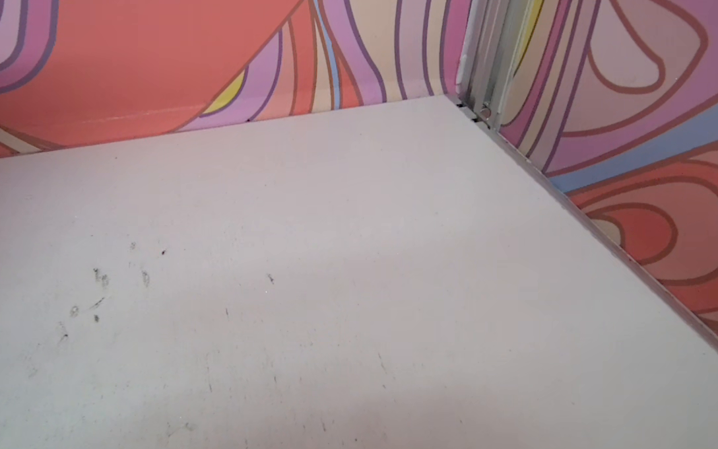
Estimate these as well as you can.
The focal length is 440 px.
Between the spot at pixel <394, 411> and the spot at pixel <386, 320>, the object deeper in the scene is the spot at pixel <386, 320>.
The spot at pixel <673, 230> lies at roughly 317 mm from the camera.
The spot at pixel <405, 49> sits 466 mm from the camera.
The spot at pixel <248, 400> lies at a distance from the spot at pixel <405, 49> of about 371 mm.
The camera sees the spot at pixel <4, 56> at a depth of 349 mm.
